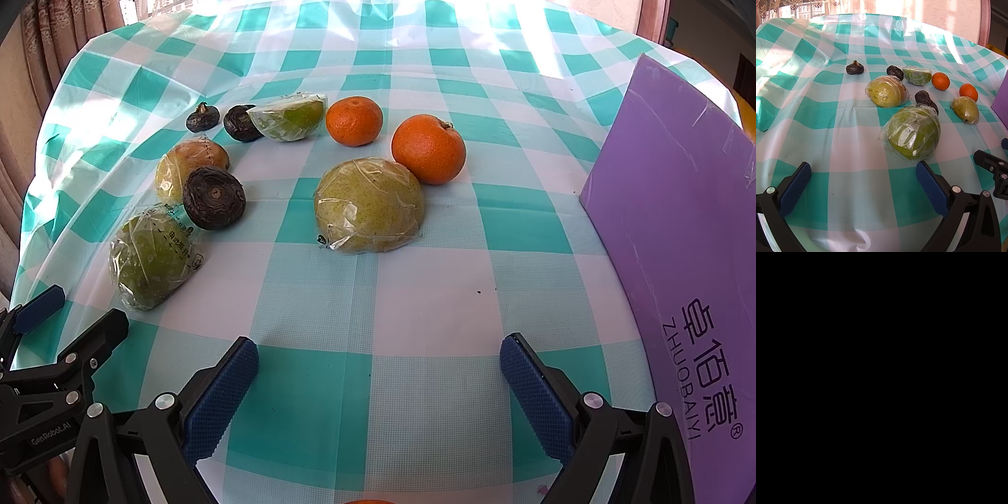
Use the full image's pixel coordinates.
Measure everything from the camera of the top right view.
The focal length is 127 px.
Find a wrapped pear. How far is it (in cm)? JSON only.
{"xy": [886, 92], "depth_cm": 16.3}
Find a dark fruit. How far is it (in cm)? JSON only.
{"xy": [925, 100], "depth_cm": 14.7}
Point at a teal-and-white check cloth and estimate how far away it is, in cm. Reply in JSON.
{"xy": [823, 116], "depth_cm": 16.4}
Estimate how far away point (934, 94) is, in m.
0.21
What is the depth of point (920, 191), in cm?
9.7
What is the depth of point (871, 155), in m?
0.13
